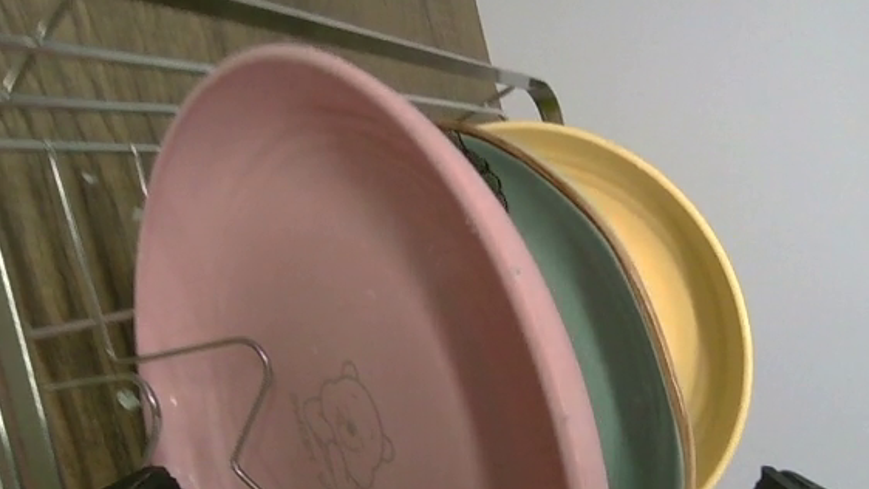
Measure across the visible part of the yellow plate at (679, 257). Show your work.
True size ~ 13.8 cm
Edges: (568, 127), (741, 433)
Apparent size = sqrt((741 - 568)**2 + (433 - 127)**2) = 352 px
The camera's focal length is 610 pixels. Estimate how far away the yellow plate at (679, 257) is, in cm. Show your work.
Depth = focal length * true size / apparent size = 610 * 13.8 / 352 = 23.9 cm
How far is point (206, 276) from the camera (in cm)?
19.1
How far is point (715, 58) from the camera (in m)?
0.450
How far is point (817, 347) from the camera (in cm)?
45.5
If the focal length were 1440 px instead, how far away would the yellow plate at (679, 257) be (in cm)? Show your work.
Depth = focal length * true size / apparent size = 1440 * 13.8 / 352 = 56.5 cm
